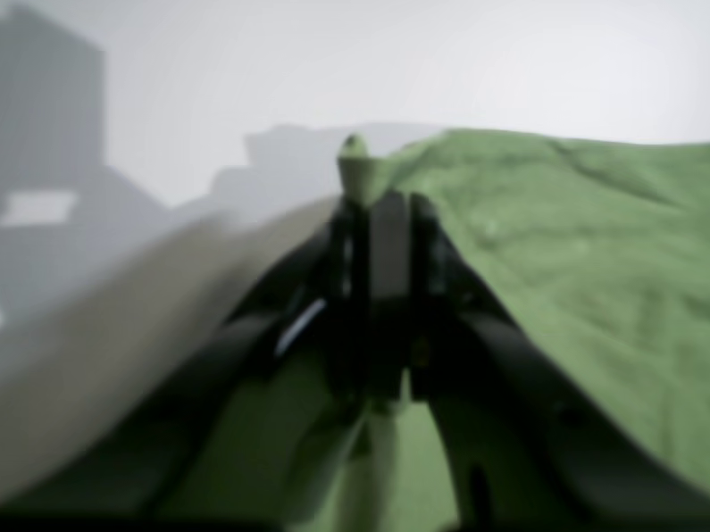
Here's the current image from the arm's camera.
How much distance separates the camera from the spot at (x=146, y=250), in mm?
146 millimetres
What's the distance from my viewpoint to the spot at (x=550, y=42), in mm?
185 millimetres
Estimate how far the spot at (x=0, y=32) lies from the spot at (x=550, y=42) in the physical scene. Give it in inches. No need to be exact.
7 inches
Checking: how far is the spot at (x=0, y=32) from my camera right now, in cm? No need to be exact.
14 centimetres
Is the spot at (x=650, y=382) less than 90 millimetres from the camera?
no
